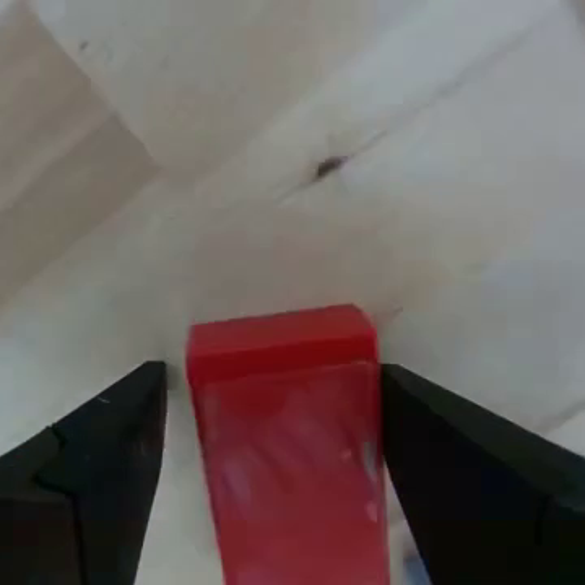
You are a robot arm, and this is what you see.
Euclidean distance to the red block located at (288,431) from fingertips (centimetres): 1.5
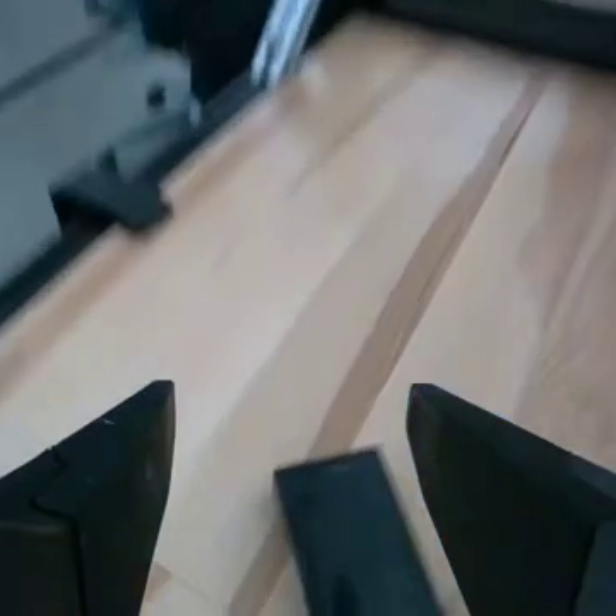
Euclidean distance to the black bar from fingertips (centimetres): 6.7
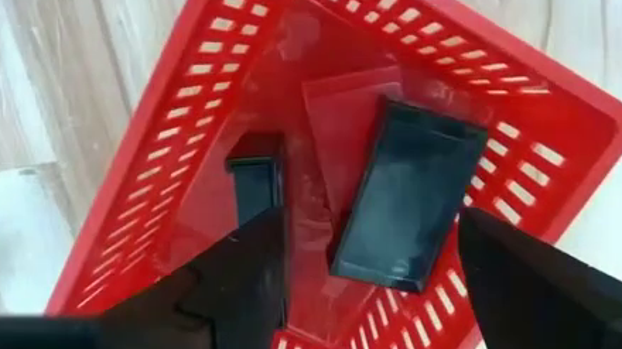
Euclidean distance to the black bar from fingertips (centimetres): 4.0
